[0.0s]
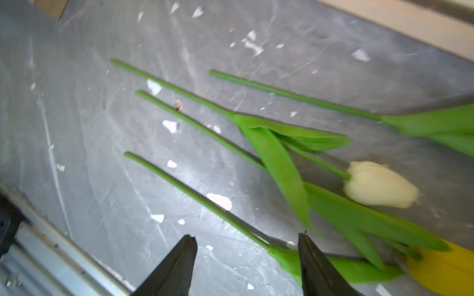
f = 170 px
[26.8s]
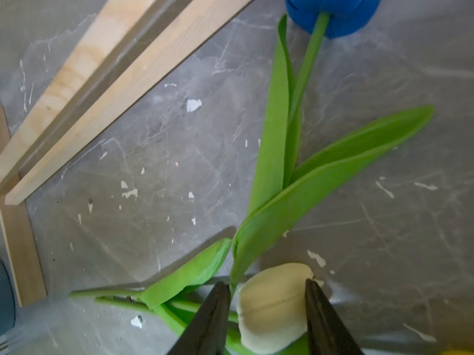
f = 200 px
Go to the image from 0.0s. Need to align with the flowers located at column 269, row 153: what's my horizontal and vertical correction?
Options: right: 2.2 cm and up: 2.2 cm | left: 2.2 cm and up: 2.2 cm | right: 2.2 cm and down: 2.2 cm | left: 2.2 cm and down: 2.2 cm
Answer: right: 2.2 cm and up: 2.2 cm
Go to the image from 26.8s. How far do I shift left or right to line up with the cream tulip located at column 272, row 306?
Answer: Right: 0.5 cm.
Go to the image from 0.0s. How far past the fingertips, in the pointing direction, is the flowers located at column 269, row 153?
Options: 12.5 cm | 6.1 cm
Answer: 6.1 cm
